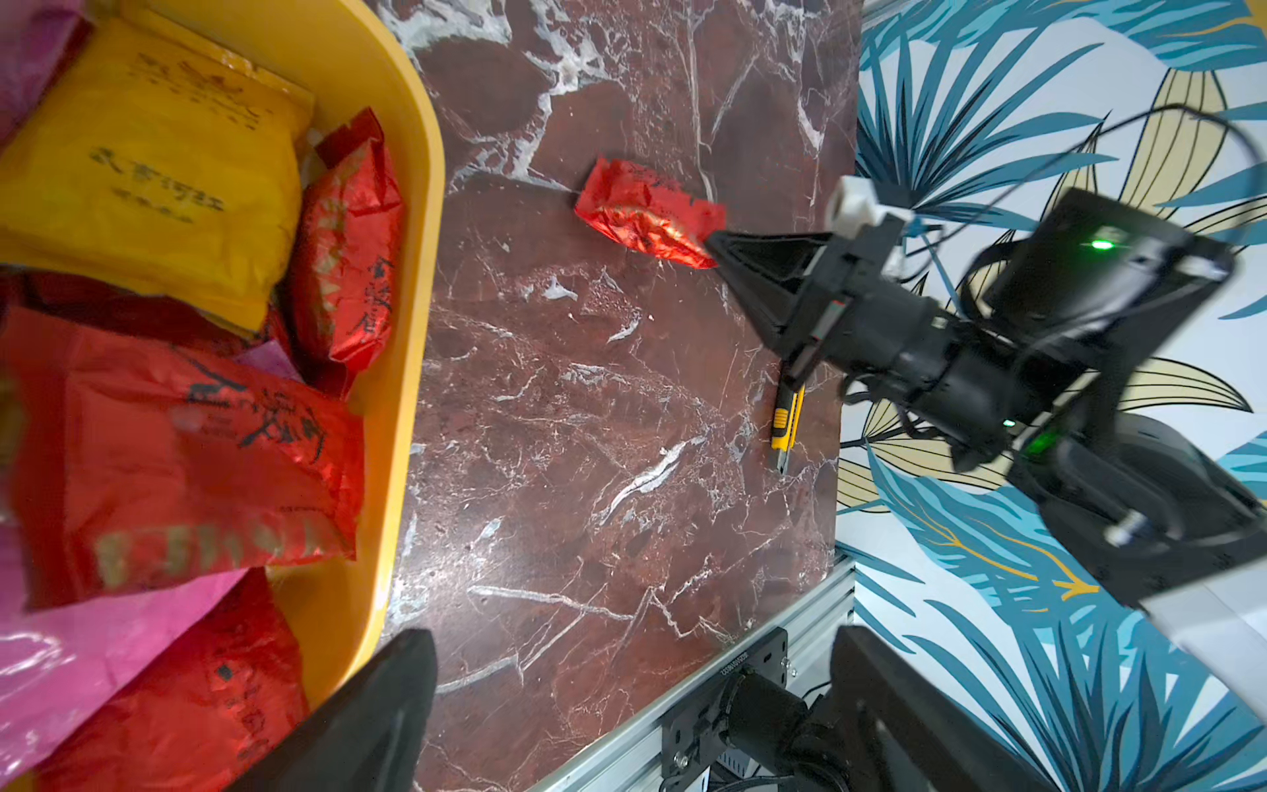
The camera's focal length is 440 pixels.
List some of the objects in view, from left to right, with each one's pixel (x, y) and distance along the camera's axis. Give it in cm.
1. yellow foil packet: [154, 165]; 12.5 cm
2. pink foil packet: [271, 357]; 15.1 cm
3. yellow plastic bin: [337, 50]; 15.9 cm

